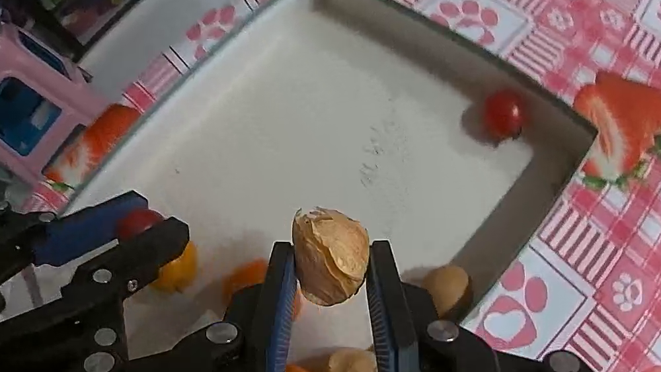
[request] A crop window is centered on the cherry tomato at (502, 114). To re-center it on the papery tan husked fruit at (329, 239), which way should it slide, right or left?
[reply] left
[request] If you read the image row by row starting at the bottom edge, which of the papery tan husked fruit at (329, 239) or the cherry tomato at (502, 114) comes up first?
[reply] the papery tan husked fruit
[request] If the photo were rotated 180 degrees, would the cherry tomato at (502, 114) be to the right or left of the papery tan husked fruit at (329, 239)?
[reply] left
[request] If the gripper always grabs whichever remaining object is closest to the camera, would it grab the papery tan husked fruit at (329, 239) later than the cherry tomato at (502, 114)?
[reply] no
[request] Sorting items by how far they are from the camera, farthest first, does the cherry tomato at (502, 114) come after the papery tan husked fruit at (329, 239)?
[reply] no
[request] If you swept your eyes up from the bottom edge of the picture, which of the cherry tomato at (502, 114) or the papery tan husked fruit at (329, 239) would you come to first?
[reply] the papery tan husked fruit
